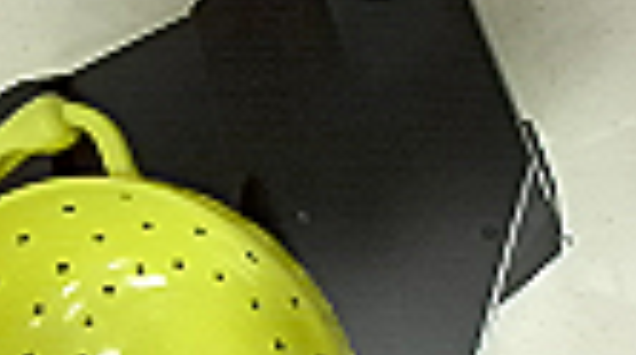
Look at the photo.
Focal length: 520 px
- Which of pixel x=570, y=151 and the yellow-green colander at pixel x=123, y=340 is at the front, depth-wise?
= yellow-green colander at pixel x=123, y=340
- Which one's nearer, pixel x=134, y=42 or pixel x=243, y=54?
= pixel x=243, y=54
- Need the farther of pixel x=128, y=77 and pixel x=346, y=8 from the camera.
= pixel x=128, y=77
